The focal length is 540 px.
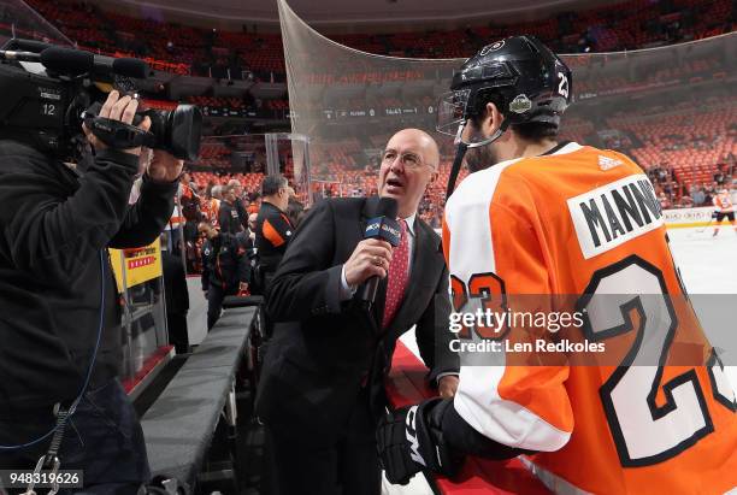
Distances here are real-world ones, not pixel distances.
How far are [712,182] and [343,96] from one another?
26.6ft

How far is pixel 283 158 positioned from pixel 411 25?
20701 mm

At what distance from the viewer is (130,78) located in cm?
109

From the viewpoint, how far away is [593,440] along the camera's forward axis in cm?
75

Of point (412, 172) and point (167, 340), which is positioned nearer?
point (412, 172)

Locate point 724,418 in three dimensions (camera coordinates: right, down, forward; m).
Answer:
(0.54, 0.26, 0.82)

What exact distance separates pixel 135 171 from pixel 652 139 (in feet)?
39.3

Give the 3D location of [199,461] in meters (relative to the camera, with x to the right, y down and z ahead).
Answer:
(-0.48, 0.61, 1.54)

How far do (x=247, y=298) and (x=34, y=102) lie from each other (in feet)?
10.3

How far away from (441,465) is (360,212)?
771 mm

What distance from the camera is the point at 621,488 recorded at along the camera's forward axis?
0.73 meters

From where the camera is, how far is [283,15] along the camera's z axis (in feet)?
19.2

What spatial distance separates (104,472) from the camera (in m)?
1.00

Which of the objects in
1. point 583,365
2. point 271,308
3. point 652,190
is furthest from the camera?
point 271,308

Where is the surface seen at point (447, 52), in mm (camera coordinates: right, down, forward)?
(3359, -8307, 23141)

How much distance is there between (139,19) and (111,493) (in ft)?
77.9

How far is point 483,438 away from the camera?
74 centimetres

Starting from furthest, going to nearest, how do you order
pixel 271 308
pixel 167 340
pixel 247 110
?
pixel 247 110
pixel 167 340
pixel 271 308

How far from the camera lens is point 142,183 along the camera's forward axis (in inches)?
48.4

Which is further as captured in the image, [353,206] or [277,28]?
[277,28]

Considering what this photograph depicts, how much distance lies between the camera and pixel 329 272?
128cm

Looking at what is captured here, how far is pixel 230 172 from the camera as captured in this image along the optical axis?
954 centimetres

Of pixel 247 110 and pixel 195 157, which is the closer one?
pixel 195 157
